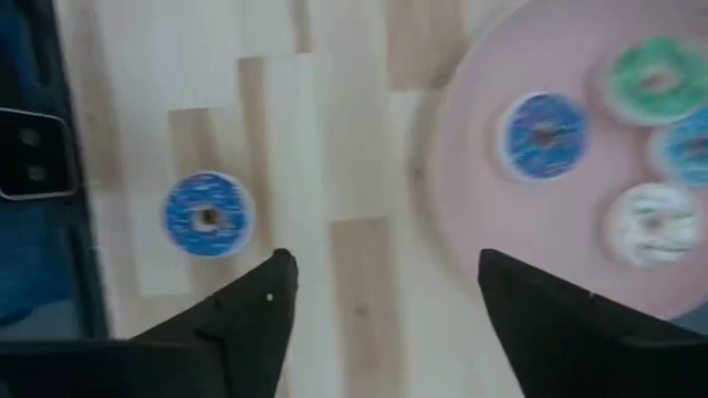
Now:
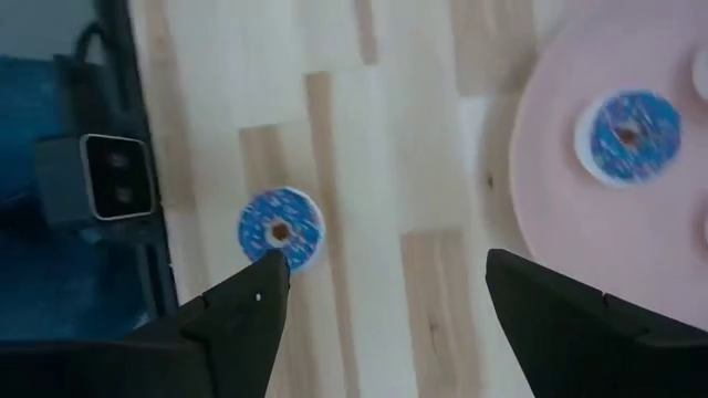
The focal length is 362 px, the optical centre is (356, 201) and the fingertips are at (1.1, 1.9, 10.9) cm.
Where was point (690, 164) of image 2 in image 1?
[595, 166]
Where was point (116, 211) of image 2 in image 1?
[26, 190]
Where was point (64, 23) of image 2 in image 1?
out of view
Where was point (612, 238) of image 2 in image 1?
[525, 231]
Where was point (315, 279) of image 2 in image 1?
[242, 264]
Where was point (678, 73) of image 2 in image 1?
[589, 80]
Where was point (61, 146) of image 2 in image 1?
out of view
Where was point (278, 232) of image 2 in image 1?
[206, 217]
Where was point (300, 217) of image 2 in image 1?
[228, 202]
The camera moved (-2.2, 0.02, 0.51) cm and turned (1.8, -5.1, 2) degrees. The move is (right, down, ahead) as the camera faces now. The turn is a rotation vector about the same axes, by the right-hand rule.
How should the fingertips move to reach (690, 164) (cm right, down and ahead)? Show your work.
Match in image 1: (595, 166)
Lens distortion: small
With the camera's turn undone = (595, 166) rotated by (-1.8, 5.1, -2) degrees = (642, 166)
Parallax in x = 642 − 690 = -48 px
Pixels from centre = 642 − 356 = 286 px
Depth = (focal length × move right − pixels from centre × move ahead) / parallax = (362 × (-2.2) − 286 × 0.51) / (-48) = (-796.4 − 145.86) / (-48) = -942.26 / (-48) = 19.6 cm
Right of the camera ≈ 18.4 cm
Down from the camera ≈ -2.1 cm
From the fingertips = (right, down, depth) − fingertips = (18.4, -2.1, 19.6) − (1.1, 1.9, 10.9) = (17.3, -4.0, 8.7) cm
Would the fingertips close on that exact spot? no
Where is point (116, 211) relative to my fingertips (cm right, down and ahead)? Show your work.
Match in image 1: (26, 190)
Lens distortion: small
With the camera's turn undone = (26, 190) rotated by (-1.8, 5.1, -2) degrees = (81, 212)
Parallax in x = 81 − 116 = -35 px
Pixels from centre = 81 − 356 = -275 px
Depth = (focal length × move right − pixels from centre × move ahead) / parallax = (362 × (-2.2) − (-275) × 0.51) / (-35) = (-796.4 − (-140.25)) / (-35) = -656.15 / (-35) = 18.7 cm
Right of the camera = (x − centre x) × depth / focal length = (116 − 356) × 18.7 / 362 = -12.4 cm
Down from the camera = (y − centre y) × depth / focal length = (211 − 201) × 18.7 / 362 = 0.5 cm
From the fingertips = (right, down, depth) − fingertips = (-12.4, 0.5, 18.7) − (1.1, 1.9, 10.9) = (-13.5, -1.4, 7.8) cm
Would the fingertips close on that exact spot? no
